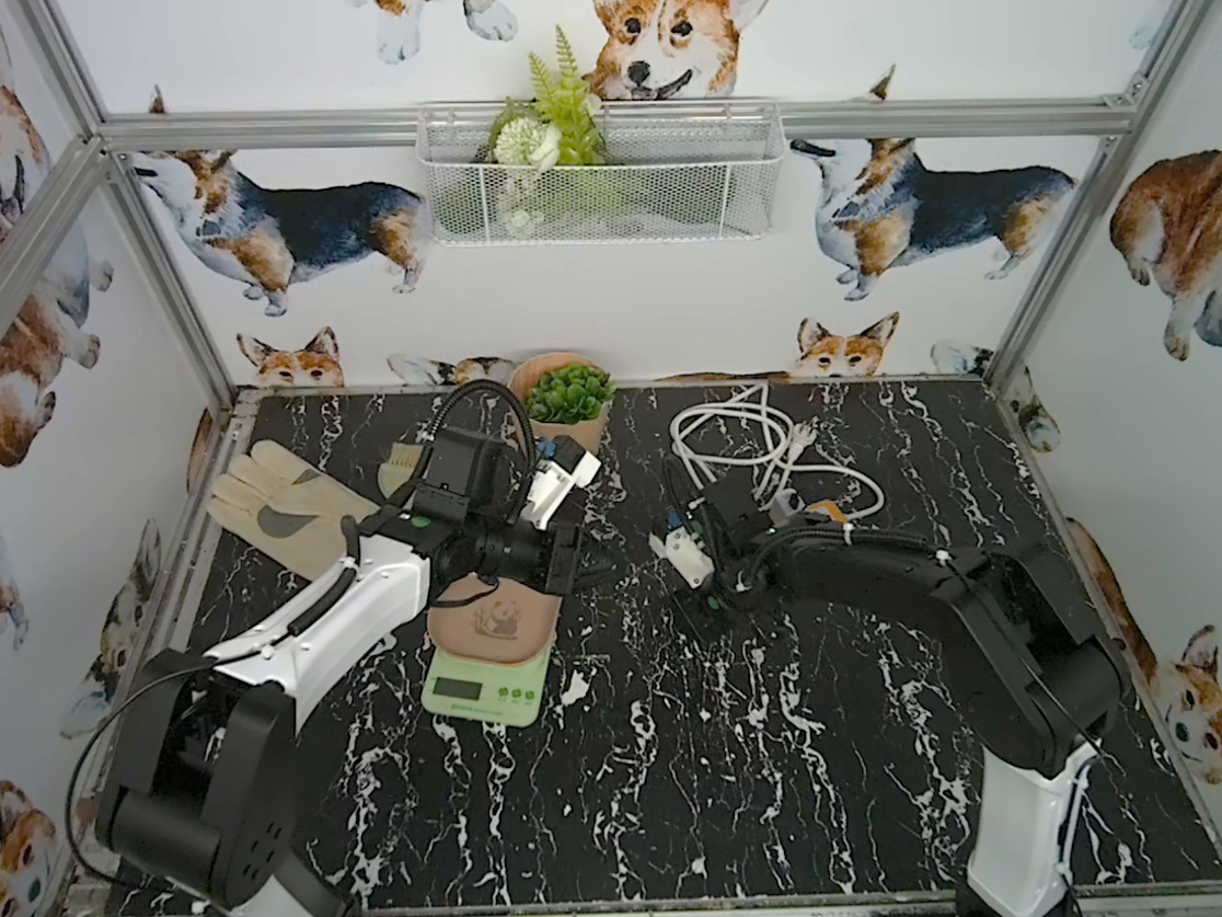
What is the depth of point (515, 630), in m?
0.94
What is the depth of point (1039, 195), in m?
1.05
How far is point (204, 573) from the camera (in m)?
1.05
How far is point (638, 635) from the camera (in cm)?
97.4
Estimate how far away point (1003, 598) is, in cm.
57.6
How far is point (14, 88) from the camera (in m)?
0.82
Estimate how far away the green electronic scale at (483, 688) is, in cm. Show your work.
Edges: (422, 685), (544, 691)
Actual span ≈ 13.8 cm
Span in pixels = √((544 − 422)² + (691 − 685)²) = 122 px
Focal length ≈ 820 px
Distance from the camera = focal length × actual span ÷ span in pixels = 820 × 13.8 ÷ 122 = 92.8 cm
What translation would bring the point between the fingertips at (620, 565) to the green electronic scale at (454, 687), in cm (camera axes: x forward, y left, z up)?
9.9, 18.1, -15.0
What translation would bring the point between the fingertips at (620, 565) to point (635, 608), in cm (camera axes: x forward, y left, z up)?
18.3, -2.8, -7.6
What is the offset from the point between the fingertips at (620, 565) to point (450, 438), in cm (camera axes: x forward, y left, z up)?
-11.9, 15.1, 12.5
